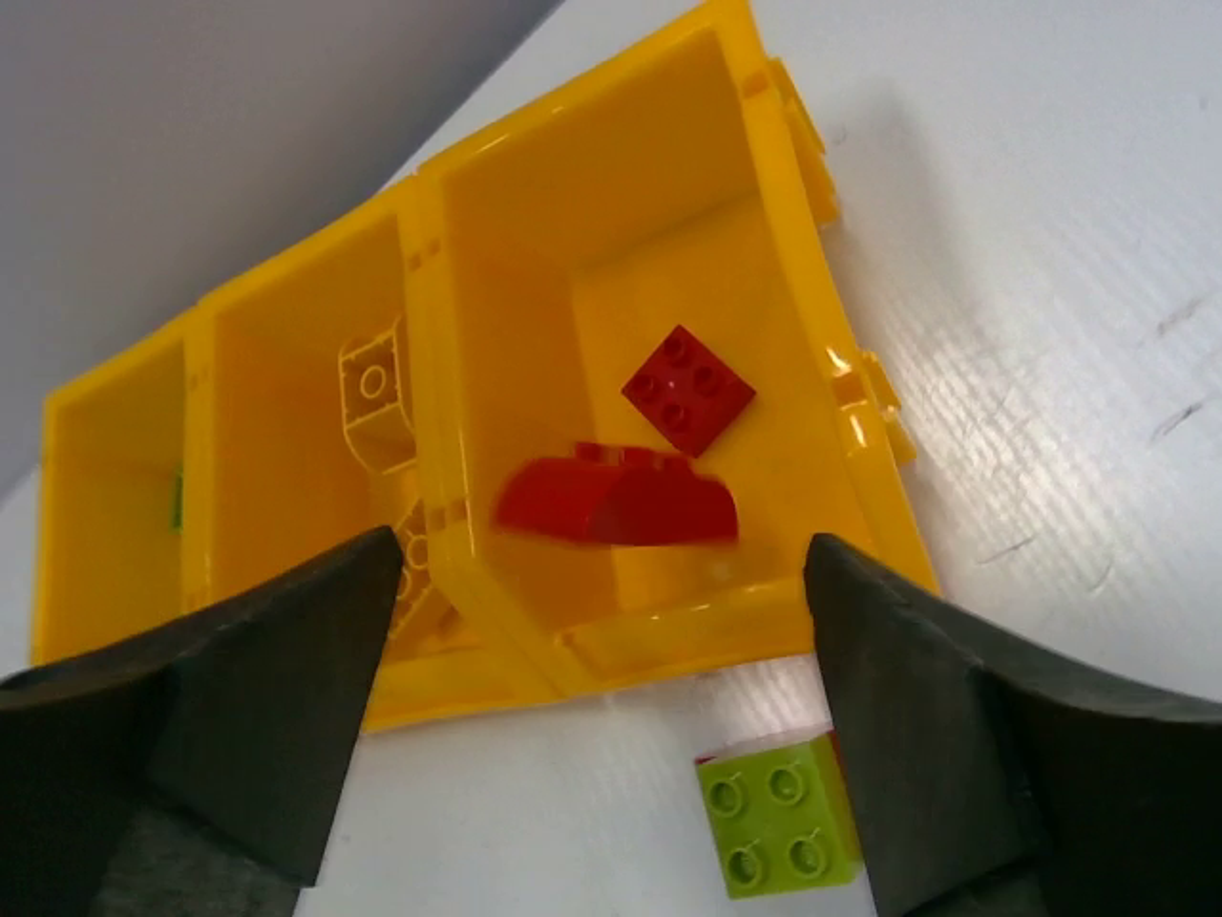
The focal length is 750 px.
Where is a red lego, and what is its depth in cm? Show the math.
Location: (684, 390)
Edges: (649, 359), (724, 427)
Apparent span = √((724 − 649)² + (427 − 359)²) = 101 px
Real span ≈ 3.4 cm
Depth = focal length × real span / apparent span = 750 × 3.4 / 101 = 25.2 cm
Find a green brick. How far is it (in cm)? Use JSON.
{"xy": [778, 801], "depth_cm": 17.6}
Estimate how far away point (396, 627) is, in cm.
27.9
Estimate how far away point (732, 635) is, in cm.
20.9
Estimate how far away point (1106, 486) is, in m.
0.206
